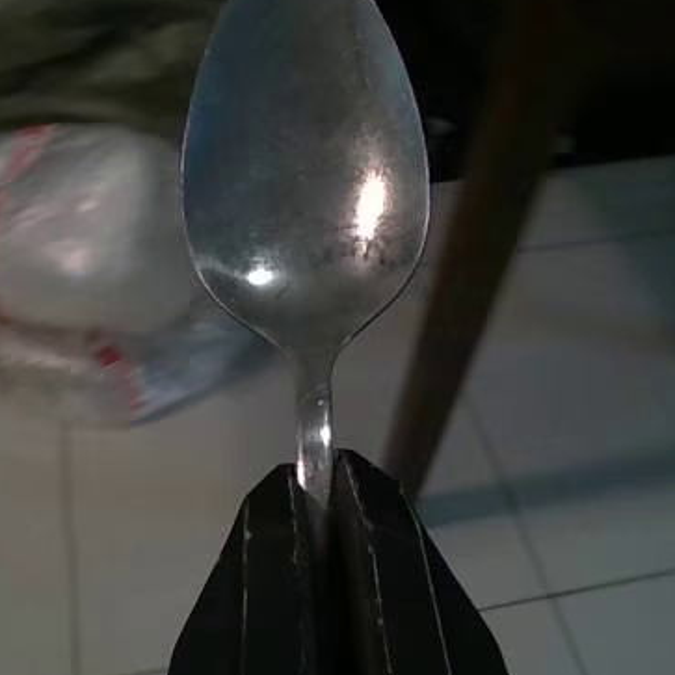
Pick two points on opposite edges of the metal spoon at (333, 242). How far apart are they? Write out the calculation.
Real span ≈ 4.0 cm
Opposite edges: (190, 242), (423, 242)
Span in pixels = 423 − 190 = 233 px
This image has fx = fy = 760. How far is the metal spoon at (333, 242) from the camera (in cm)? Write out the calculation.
Depth = focal length × real span / span in pixels = 760 × 4.0 / 233 = 13.0 cm
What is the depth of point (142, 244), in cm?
86.4
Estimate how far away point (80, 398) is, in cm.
99.3
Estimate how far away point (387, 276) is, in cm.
12.3
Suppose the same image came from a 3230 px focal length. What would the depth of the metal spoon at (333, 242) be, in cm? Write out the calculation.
Depth = focal length × real span / span in pixels = 3230 × 4.0 / 233 = 55.5 cm
